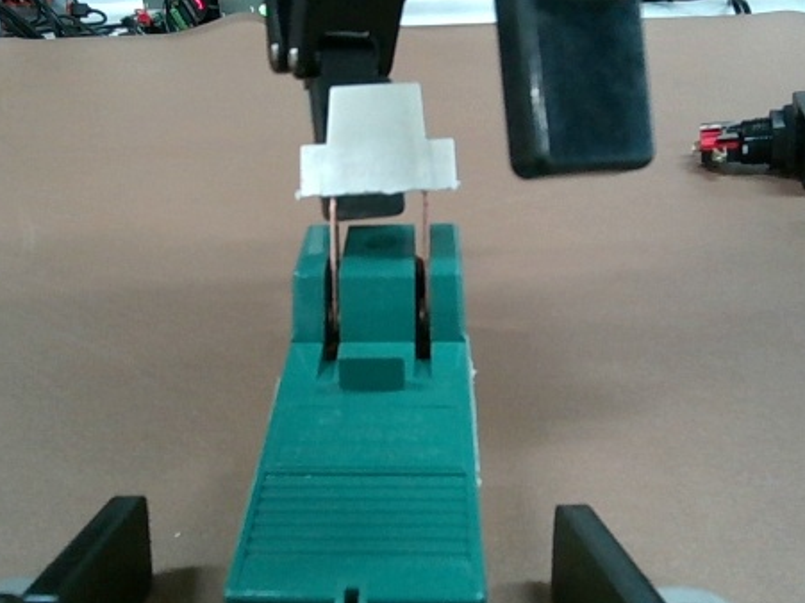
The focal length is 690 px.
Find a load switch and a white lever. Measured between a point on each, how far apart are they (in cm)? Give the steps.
Load switch: pixel (359, 502), depth ≈ 12.5 cm
White lever: pixel (377, 157), depth ≈ 17.6 cm
Difference across the image ≈ 7.1 cm
Depth difference = 17.6 - 12.5 = 5.1 cm
Total distance = sqrt(difference across the image^2 + depth difference^2) = sqrt(7.1^2 + 5.1^2) = 8.7 cm
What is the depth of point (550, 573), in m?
0.147
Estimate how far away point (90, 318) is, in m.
0.238
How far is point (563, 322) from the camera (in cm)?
22.9
